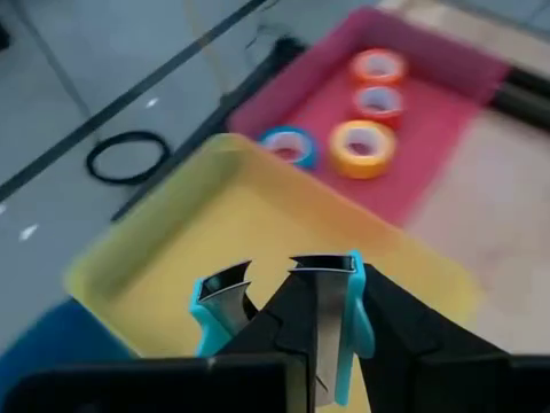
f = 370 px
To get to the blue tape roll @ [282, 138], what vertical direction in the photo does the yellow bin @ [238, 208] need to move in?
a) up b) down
a) up
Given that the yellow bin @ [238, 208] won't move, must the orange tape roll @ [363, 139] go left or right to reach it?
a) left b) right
a) left
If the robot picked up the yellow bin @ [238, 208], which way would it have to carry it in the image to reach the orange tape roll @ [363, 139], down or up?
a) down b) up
b) up
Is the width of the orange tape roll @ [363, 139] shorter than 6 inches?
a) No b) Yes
b) Yes
